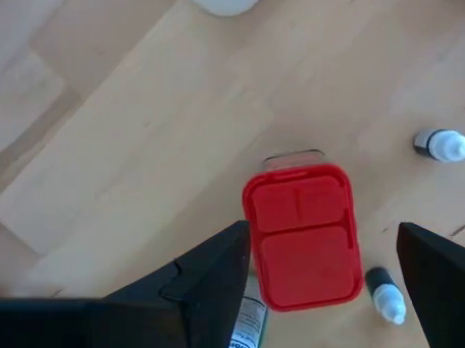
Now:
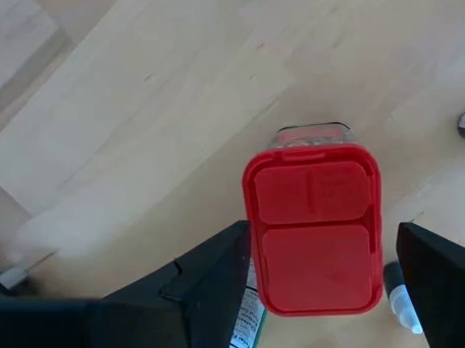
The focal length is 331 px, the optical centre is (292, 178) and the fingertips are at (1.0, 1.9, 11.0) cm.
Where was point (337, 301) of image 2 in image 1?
[326, 292]
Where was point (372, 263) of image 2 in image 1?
[351, 257]
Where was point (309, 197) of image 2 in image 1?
[296, 207]
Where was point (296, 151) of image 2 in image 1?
[283, 171]
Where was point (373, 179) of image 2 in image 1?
[345, 188]
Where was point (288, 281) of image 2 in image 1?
[285, 279]
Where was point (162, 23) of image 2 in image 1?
[159, 77]
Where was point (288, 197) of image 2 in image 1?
[279, 209]
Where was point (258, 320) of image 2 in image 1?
[260, 323]
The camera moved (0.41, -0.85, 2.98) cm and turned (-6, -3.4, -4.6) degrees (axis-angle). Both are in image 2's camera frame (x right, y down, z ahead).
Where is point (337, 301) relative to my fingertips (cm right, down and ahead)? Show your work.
Match in image 1: (326, 292)
Lens distortion: small
With the camera's turn undone = (326, 292) rotated by (6, 3.4, 4.6) degrees = (337, 258)
Parallax in y = 258 - 301 = -43 px
Pixels from centre = 258 - 178 = 80 px
Depth = (focal length · move down - pixels from centre · move ahead) / parallax = (331 · (-0.85) - 80 · 2.98) / (-43) = (-281.35 - 238.4) / (-43) = -519.75 / (-43) = 12.1 cm
Right of the camera = (x - centre x) · depth / focal length = (337 - 292) · 12.1 / 331 = 1.6 cm
Down from the camera = (y - centre y) · depth / focal length = (301 - 178) · 12.1 / 331 = 4.5 cm
Offset = (right, down, depth) - fingertips = (1.6, 4.5, 12.1) - (1.0, 1.9, 11.0) = (0.6, 2.6, 1.1) cm
Between the fingers? no
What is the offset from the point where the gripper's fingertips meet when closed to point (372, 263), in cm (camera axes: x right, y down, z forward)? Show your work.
Match in image 1: (351, 257)
Lens distortion: small
With the camera's turn undone = (351, 257) rotated by (6, 3.4, 4.6) degrees = (365, 227)
Parallax in y = 227 - 263 = -36 px
Pixels from centre = 227 - 178 = 49 px
Depth = (focal length · move down - pixels from centre · move ahead) / parallax = (331 · (-0.85) - 49 · 2.98) / (-36) = (-281.35 - 146.02) / (-36) = -427.37 / (-36) = 11.9 cm
Right of the camera = (x - centre x) · depth / focal length = (372 - 292) · 11.9 / 331 = 2.9 cm
Down from the camera = (y - centre y) · depth / focal length = (263 - 178) · 11.9 / 331 = 3.1 cm
Offset = (right, down, depth) - fingertips = (2.9, 3.1, 11.9) - (1.0, 1.9, 11.0) = (1.9, 1.2, 0.9) cm
Between the fingers? maybe
